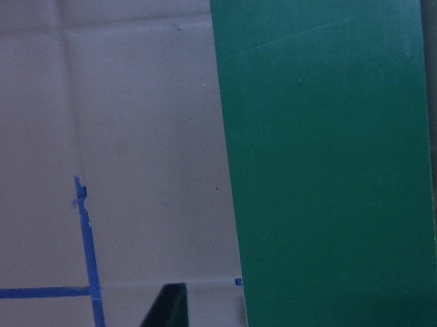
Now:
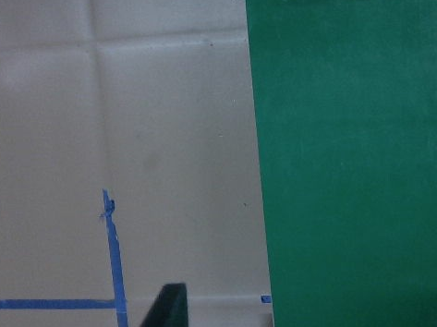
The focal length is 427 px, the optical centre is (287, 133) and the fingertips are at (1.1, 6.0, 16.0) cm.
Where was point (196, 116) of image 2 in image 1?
[165, 101]
